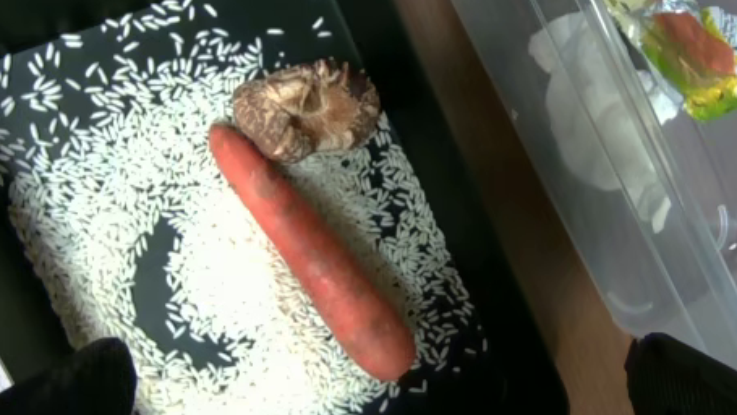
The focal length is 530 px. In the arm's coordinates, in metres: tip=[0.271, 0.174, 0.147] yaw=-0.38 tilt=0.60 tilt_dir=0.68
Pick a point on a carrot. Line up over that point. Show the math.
Carrot: pixel (315, 260)
Spot straight below the gripper: (273, 270)
Error right in the picture: about 0.014 m
Error up in the picture: about 0.006 m
Picture right, in the arm's axes = (cos(yaw), sin(yaw)) = (cos(-0.38), sin(-0.38)) = (0.929, -0.371)
Picture up, in the arm's axes = (-sin(yaw), cos(yaw)) = (0.371, 0.929)
Move = error right * picture right + error up * picture up = 0.014 * (0.929, -0.371) + 0.006 * (0.371, 0.929) = (0.015, 0.000) m
Goal = tip + move = (0.271, 0.174) + (0.015, 0.000) = (0.286, 0.174) m
Distance to move = sqrt(0.015^2 + 0.000^2) = 0.015 m
Already lined up (within 0.02 m)? 0.015 < 0.02, so yes
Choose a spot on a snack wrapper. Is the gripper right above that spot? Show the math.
Snack wrapper: pixel (687, 41)
Spot straight below the gripper: (273, 270)
Error right in the picture: about 0.175 m
Error up in the picture: about 0.104 m
Picture right, in the arm's axes = (cos(yaw), sin(yaw)) = (cos(-0.38), sin(-0.38)) = (0.929, -0.371)
Picture up, in the arm's axes = (-sin(yaw), cos(yaw)) = (0.371, 0.929)
Move = error right * picture right + error up * picture up = 0.175 * (0.929, -0.371) + 0.104 * (0.371, 0.929) = (0.201, 0.032) m
Goal = tip + move = (0.271, 0.174) + (0.201, 0.032) = (0.472, 0.206) m
Distance to move = sqrt(0.201^2 + 0.032^2) = 0.204 m
Lined up (within 0.02 m)? 0.204 >= 0.02, so no
